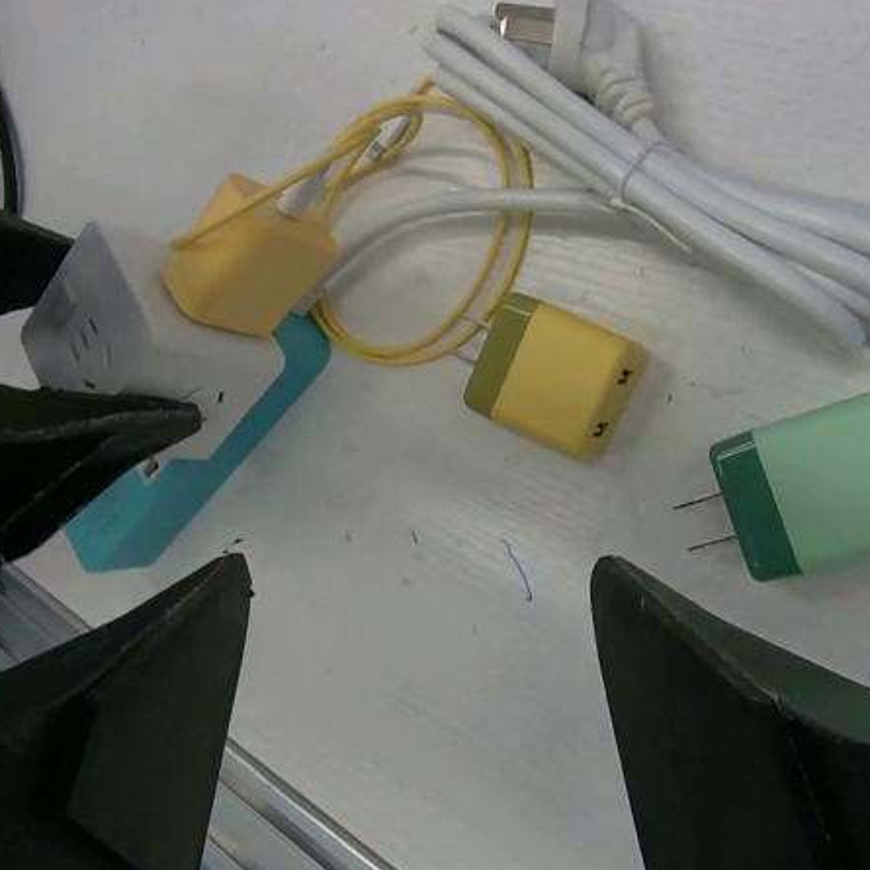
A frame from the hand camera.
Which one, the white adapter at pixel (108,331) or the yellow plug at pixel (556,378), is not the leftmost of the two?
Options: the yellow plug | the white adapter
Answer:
the yellow plug
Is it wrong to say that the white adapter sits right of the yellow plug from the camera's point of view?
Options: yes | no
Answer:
yes
